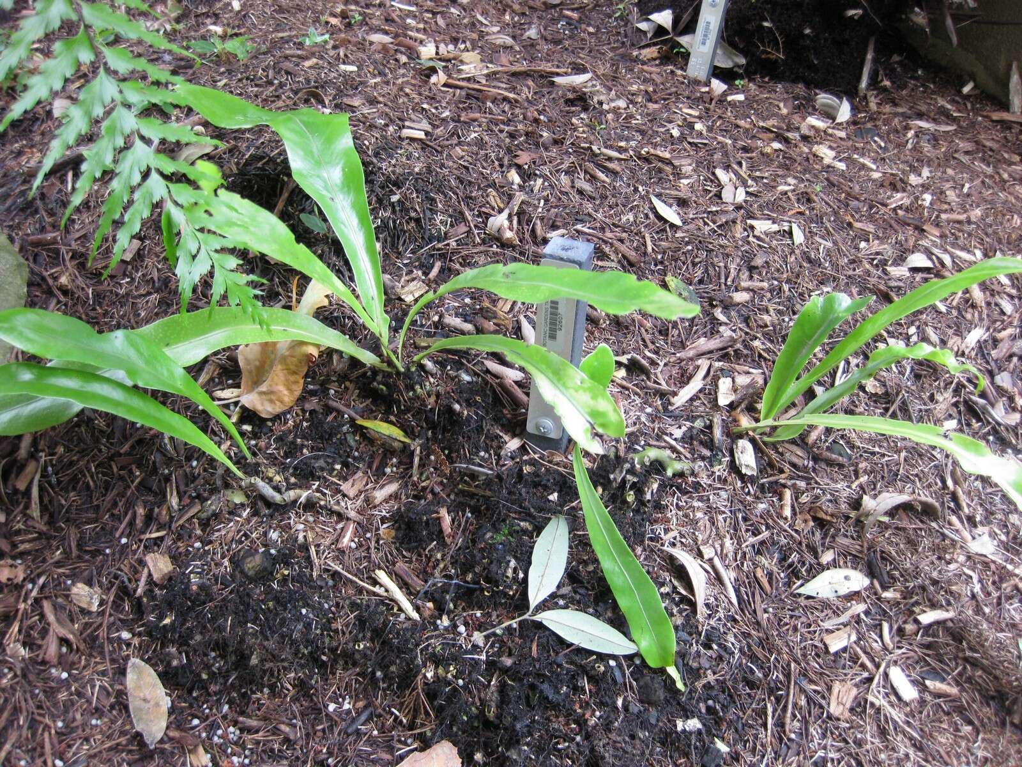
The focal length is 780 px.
Do you think the small stick @ 481,89 or the green strap-shaped leaf @ 564,287 is closer to the camera?
The green strap-shaped leaf
How long is the small stick @ 481,89 in actual size in inches? No need to be exact.
3 inches
open gripper how much for the dried brown leaf @ 146,700 in inches? No need to be exact.
1 inch
How long is the green strap-shaped leaf @ 564,287 please in inches? No need to be exact.
6 inches
Please work out how wide the dead leaf on soil @ 279,364 is. (Unit: inches) No need to be exact.
2 inches
Range to the dead leaf on soil @ 279,364 in inches? No need to be exact.
22 inches
